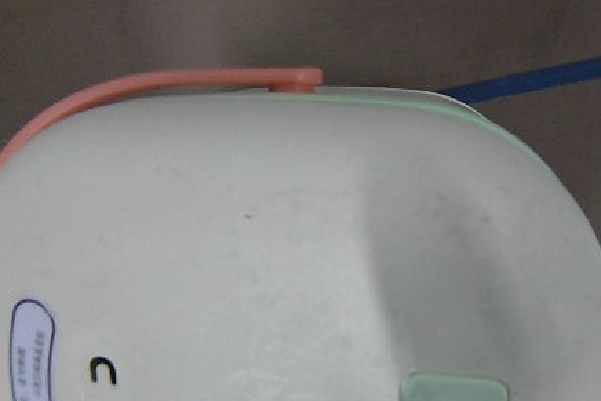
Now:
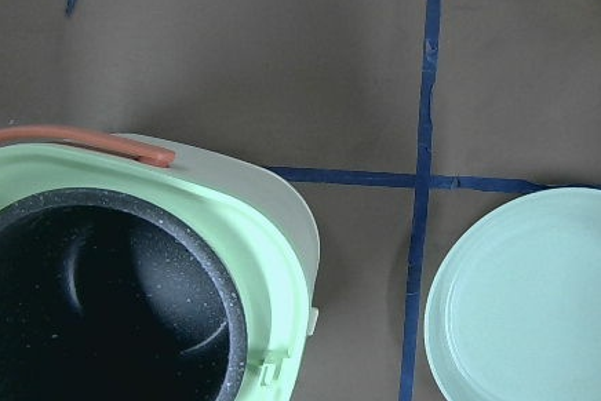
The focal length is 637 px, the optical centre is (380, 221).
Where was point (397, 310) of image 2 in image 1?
out of view
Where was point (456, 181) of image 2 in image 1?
out of view
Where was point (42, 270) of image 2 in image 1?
hidden
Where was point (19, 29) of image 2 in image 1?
out of view
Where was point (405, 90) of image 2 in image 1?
out of view
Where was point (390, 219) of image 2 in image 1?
out of view
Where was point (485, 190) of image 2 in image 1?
out of view
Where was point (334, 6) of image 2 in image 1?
out of view
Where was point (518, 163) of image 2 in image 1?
out of view
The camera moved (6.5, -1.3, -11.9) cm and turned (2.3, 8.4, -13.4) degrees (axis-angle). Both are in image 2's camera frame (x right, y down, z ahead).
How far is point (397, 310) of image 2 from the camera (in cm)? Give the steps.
Same point in image 1: out of view, so can't triangulate
Estimated depth ≈ 47.8 cm
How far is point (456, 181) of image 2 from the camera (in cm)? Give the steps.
Same point in image 1: out of view, so can't triangulate
Estimated depth ≈ 45.8 cm
